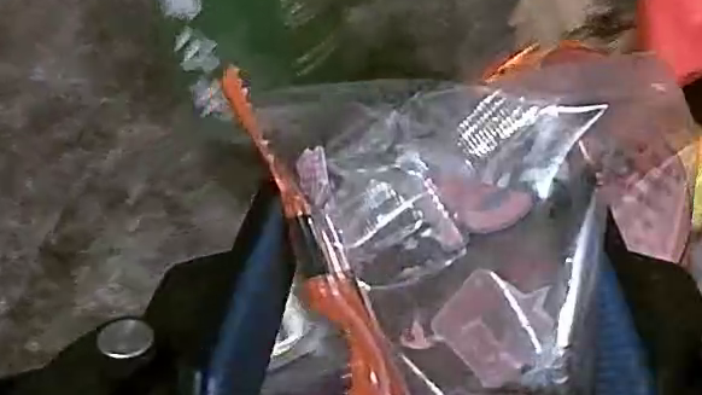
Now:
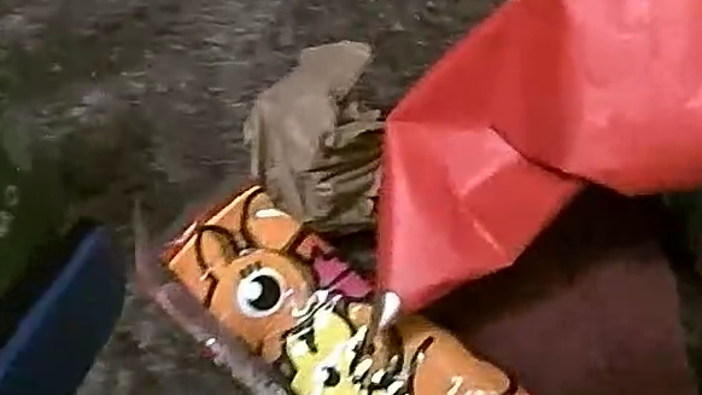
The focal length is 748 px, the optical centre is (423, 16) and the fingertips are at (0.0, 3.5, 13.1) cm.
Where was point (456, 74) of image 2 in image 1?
out of view
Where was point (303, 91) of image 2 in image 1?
out of view
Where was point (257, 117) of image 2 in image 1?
[522, 8]
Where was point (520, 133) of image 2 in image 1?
out of view
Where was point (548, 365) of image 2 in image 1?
out of view
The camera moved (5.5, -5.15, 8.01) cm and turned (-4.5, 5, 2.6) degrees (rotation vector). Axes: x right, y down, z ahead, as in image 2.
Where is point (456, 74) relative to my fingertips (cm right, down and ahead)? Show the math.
In image 1: out of view, so can't triangulate
Depth ~ 13.7 cm
Right of the camera = (x - centre x) * depth / focal length = (456 - 423) * 13.7 / 748 = 0.6 cm
Down from the camera = (y - centre y) * depth / focal length = (74 - 16) * 13.7 / 748 = 1.1 cm
From the fingertips = (right, down, depth) - fingertips = (0.6, 1.1, 13.7) - (0.0, 3.5, 13.1) = (0.6, -2.4, 0.6) cm
Between the fingers? no
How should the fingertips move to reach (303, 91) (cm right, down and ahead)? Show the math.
In image 1: out of view, so can't triangulate
Depth ~ 17.7 cm
Right of the camera = (x - centre x) * depth / focal length = (303 - 423) * 17.7 / 748 = -2.8 cm
Down from the camera = (y - centre y) * depth / focal length = (91 - 16) * 17.7 / 748 = 1.8 cm
From the fingertips = (right, down, depth) - fingertips = (-2.8, 1.8, 17.7) - (0.0, 3.5, 13.1) = (-2.8, -1.7, 4.6) cm
Between the fingers? no
